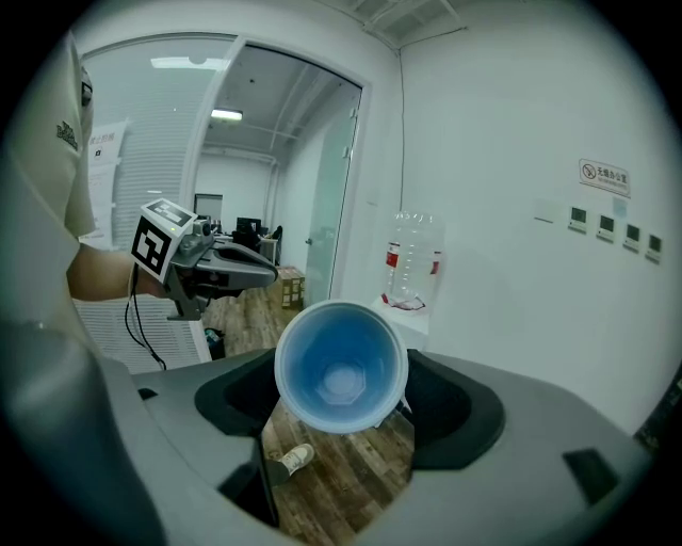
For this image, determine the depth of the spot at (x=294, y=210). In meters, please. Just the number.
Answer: 2.716
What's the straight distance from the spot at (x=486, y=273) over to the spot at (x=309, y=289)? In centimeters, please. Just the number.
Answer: 161.9
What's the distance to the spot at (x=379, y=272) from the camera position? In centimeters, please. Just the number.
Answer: 114.9
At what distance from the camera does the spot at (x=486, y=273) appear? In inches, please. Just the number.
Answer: 23.3
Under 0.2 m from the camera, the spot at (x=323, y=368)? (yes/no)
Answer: Yes
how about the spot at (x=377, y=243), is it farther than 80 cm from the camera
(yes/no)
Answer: Yes
